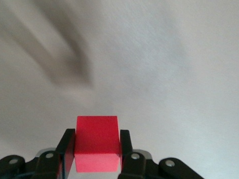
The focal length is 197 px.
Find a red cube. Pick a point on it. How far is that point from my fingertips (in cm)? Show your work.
Where the fingertips would meet: at (96, 148), depth ≈ 16.4 cm
Red cube: at (96, 143), depth ≈ 14.7 cm
Forward = object depth - fingertip depth = 14.7 - 16.4 = -1.7 cm
Right of the fingertips ≈ 0.1 cm
Down from the fingertips ≈ -1.1 cm
Straight-line distance = sqrt(forward^2 + right^2 + down^2) = sqrt((-1.7)^2 + 0.1^2 + (-1.1)^2) = 2.0 cm
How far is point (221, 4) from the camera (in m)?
0.178
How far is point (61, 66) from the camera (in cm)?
19.8
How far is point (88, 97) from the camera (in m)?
0.225
